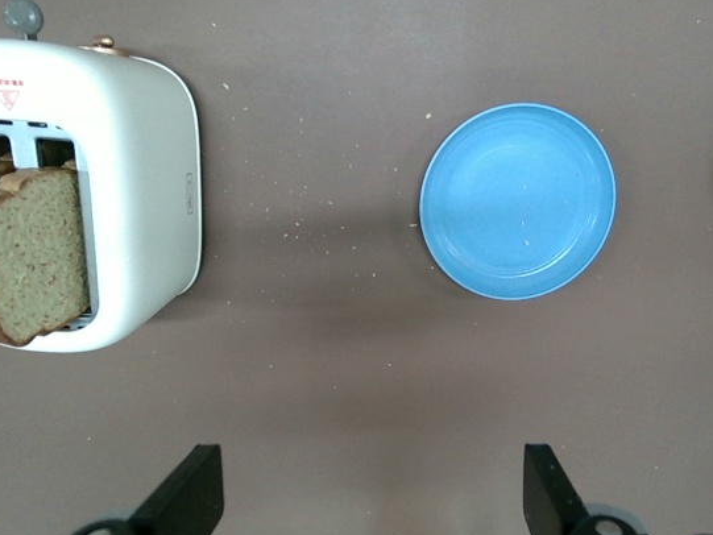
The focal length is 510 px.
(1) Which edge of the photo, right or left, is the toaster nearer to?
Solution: left
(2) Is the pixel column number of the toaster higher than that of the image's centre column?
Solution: no
